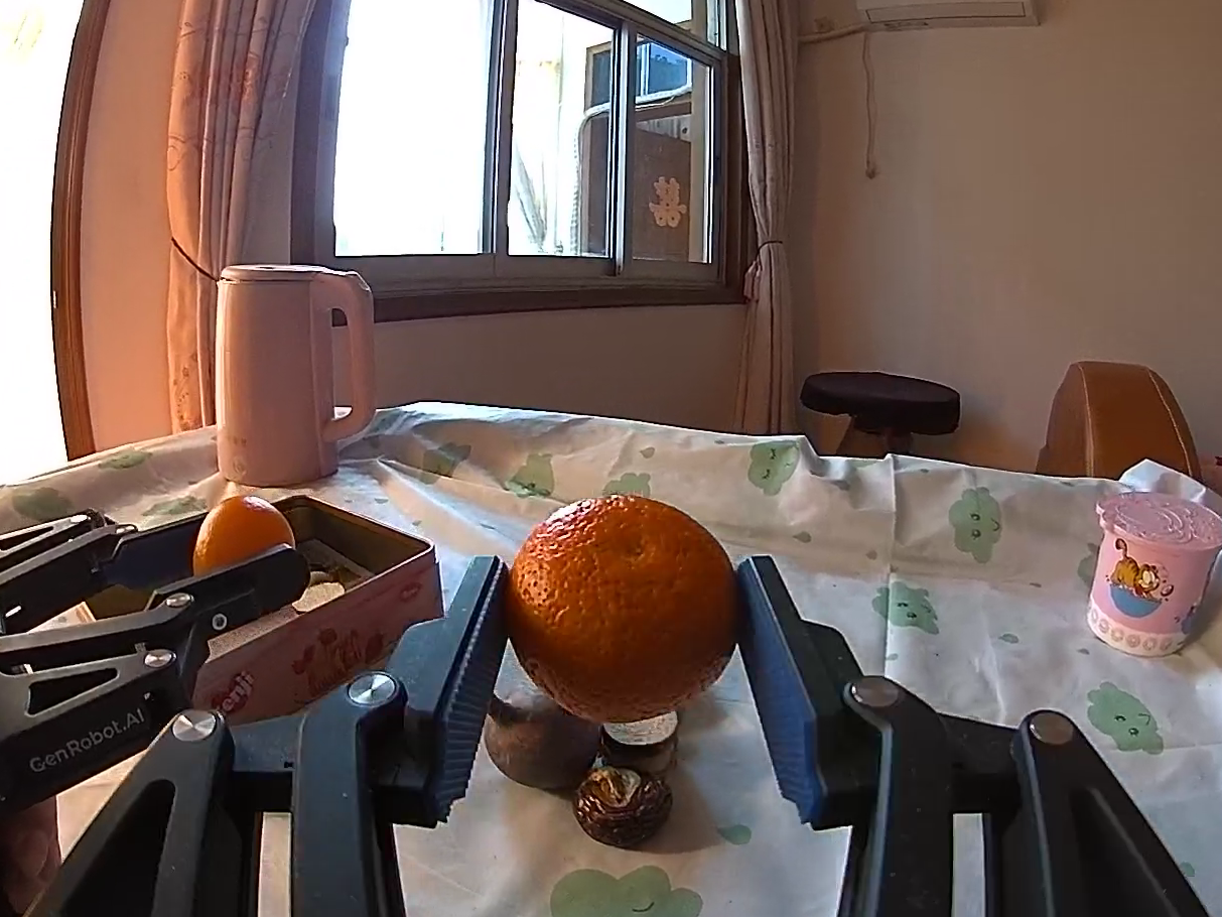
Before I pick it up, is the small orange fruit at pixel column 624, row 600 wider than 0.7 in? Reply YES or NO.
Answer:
YES
